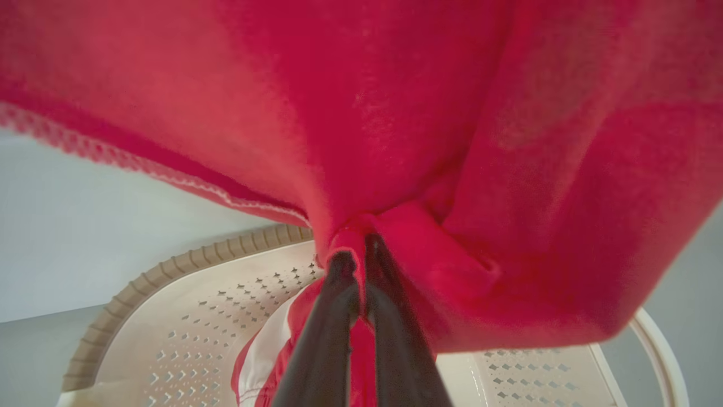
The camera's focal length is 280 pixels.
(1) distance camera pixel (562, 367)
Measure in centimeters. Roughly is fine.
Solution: 18
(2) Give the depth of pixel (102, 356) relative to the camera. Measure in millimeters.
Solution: 137
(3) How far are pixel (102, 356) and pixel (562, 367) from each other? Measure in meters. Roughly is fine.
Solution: 0.28
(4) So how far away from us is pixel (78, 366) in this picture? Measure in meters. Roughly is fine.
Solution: 0.12
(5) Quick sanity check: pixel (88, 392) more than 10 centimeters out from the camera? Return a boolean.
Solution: true
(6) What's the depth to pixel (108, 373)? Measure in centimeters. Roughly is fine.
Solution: 14
